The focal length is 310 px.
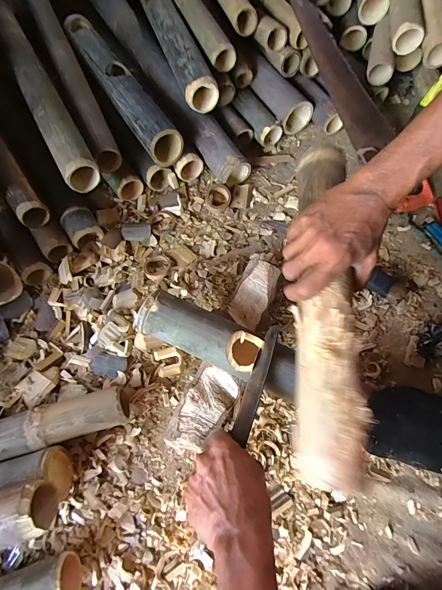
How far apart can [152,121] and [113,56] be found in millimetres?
239

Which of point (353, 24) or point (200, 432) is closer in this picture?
point (200, 432)

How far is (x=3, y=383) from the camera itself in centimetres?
53.4

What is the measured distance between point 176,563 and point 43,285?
1.710ft

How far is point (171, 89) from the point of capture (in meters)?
0.68

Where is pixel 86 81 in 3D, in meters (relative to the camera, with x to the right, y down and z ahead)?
(-0.295, -0.470, 0.685)

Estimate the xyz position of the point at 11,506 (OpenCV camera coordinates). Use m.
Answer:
(-0.233, 0.235, 0.346)

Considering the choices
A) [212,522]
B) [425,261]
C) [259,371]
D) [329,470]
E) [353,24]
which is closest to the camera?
[329,470]

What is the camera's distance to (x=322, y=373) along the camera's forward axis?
0.31 metres

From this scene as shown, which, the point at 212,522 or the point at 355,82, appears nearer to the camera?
the point at 212,522

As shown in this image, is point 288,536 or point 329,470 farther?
point 288,536

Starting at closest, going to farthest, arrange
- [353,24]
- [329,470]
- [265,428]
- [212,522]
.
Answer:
[329,470] < [212,522] < [265,428] < [353,24]

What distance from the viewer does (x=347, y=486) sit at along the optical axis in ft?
0.90

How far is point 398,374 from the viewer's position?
0.53m

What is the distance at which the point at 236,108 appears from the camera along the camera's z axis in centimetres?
71.5

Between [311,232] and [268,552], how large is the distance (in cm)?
32.0

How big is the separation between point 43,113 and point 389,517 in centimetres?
88.9

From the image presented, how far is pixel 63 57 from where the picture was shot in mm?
683

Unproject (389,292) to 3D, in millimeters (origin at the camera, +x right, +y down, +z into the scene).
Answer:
(297, -5, 550)

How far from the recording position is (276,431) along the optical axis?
1.643 feet

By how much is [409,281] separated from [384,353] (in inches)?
5.94

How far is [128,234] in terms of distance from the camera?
64.5 cm

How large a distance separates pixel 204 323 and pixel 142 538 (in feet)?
1.08
